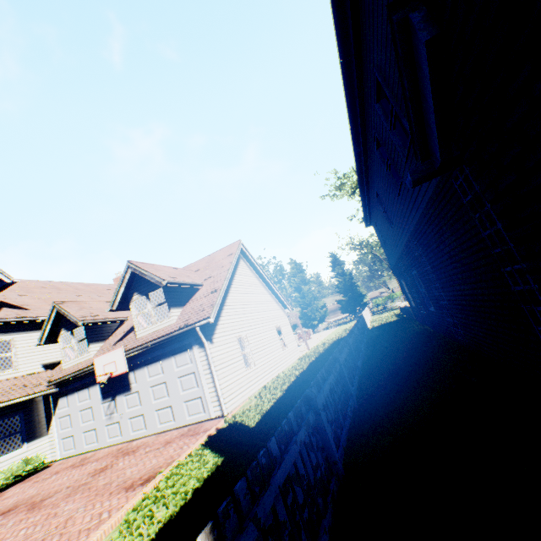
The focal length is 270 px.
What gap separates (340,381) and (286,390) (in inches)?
163

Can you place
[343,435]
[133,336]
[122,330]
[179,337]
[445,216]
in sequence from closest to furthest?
[343,435], [445,216], [179,337], [133,336], [122,330]

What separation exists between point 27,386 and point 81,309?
12.8 feet

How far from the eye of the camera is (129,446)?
10.4 metres

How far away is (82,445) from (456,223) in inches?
642

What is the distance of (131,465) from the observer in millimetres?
8062

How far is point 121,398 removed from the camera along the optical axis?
11.6 meters

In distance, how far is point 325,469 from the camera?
3279 millimetres

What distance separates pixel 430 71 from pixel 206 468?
23.3ft

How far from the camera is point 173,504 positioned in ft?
15.7

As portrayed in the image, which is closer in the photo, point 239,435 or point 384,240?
point 239,435

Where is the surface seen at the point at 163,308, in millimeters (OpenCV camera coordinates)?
(-7733, 2782, 19562)

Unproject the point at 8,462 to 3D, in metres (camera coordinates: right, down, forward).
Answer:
(-11.04, 8.09, 11.38)

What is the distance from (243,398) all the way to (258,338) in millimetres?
3655

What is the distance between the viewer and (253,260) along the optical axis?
16.8m

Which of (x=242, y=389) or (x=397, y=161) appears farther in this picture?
(x=242, y=389)

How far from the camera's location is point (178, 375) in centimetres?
1066

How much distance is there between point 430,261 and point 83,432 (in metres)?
15.6

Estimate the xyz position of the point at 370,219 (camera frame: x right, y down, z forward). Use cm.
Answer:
(630, -321, 1700)

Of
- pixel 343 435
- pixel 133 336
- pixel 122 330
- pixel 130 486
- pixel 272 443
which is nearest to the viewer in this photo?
pixel 272 443

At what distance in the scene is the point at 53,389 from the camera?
12586 millimetres

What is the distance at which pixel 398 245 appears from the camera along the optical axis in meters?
11.2

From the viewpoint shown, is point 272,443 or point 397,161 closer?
point 272,443
